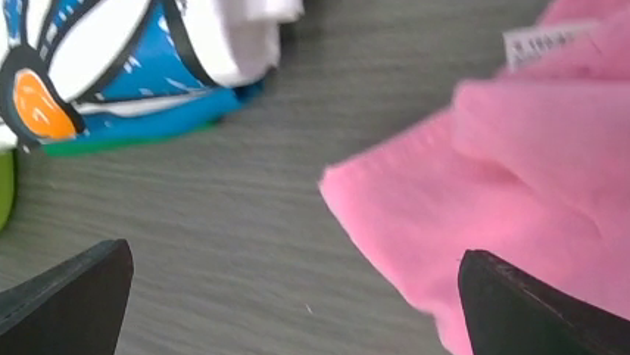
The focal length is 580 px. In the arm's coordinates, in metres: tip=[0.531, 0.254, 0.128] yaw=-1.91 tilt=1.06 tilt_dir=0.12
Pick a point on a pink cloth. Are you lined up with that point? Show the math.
Pink cloth: at (610, 165)
Going straight down, the gripper lands at: (438, 244)
Gap right in the image ≈ 0.060 m
Gap up in the image ≈ 0.028 m
Image right, in the arm's axes = (cos(yaw), sin(yaw)) = (cos(-1.91), sin(-1.91)) = (-0.333, -0.943)
Image up, in the arm's axes = (-sin(yaw), cos(yaw)) = (0.943, -0.333)
Move = gap right × image right + gap up × image up = 0.060 × (-0.333, -0.943) + 0.028 × (0.943, -0.333) = (0.006, -0.066) m
New position = tip + move = (0.531, 0.254) + (0.006, -0.066) = (0.537, 0.188) m
Length of the move = √(0.006² + (-0.066)²) = 0.066 m
Lined up (within 0.02 m)? 0.066 ≥ 0.02, so no
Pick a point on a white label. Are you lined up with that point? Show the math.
White label: at (530, 43)
Going straight down, the gripper lands at: (438, 244)
Gap right in the image ≈ 0.035 m
Gap up in the image ≈ 0.070 m
Image right, in the arm's axes = (cos(yaw), sin(yaw)) = (cos(-1.91), sin(-1.91)) = (-0.333, -0.943)
Image up, in the arm's axes = (-sin(yaw), cos(yaw)) = (0.943, -0.333)
Move = gap right × image right + gap up × image up = 0.035 × (-0.333, -0.943) + 0.070 × (0.943, -0.333) = (0.054, -0.056) m
New position = tip + move = (0.531, 0.254) + (0.054, -0.056) = (0.585, 0.198) m
Length of the move = √(0.054² + (-0.056)²) = 0.078 m
Lined up (within 0.02 m)? 0.078 ≥ 0.02, so no
